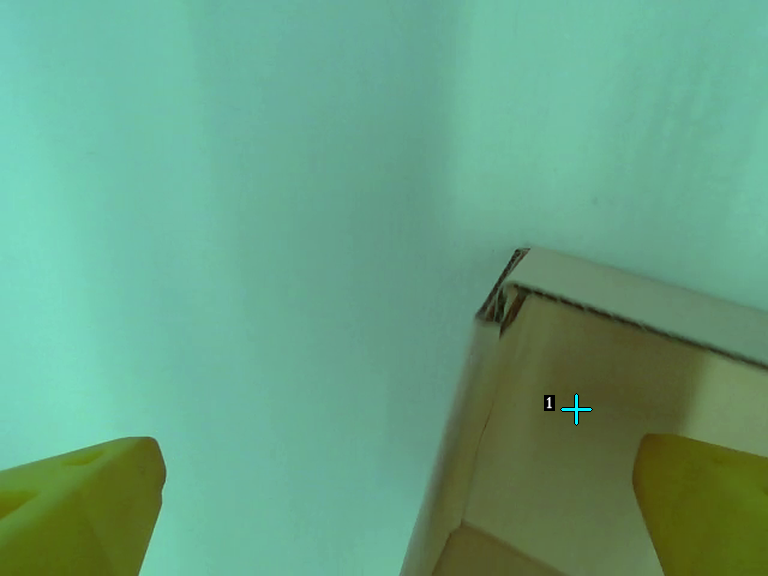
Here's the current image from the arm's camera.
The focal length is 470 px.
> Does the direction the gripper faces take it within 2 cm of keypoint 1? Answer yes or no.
No.
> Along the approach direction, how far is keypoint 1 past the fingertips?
3.2 cm.
